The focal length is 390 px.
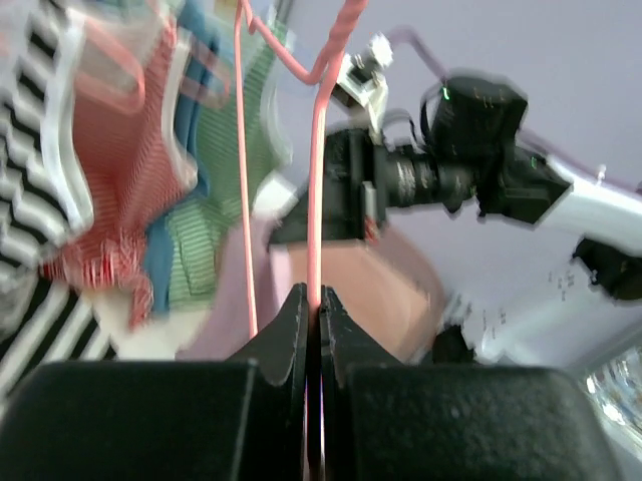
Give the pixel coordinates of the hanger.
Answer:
(318, 150)

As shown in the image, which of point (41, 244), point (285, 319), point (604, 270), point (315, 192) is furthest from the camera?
point (604, 270)

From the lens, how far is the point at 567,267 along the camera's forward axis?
54.2cm

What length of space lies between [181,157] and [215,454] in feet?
1.558

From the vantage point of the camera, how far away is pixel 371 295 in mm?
814

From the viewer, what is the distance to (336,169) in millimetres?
333

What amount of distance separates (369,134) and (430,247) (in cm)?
66.3

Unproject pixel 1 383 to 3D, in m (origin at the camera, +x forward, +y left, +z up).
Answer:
(0.452, 0.375, -0.163)

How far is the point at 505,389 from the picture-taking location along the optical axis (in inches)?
1.28

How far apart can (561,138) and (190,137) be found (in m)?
0.660

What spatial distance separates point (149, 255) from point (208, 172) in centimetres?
15.7

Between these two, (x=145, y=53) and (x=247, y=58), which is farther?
(x=247, y=58)

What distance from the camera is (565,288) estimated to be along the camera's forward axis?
20.74 inches

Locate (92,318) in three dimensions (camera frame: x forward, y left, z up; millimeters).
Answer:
(531, 315, -101)

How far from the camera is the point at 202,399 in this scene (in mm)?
32

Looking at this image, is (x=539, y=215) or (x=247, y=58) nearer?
(x=539, y=215)

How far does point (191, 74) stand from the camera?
0.395 metres

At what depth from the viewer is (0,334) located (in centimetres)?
46.3
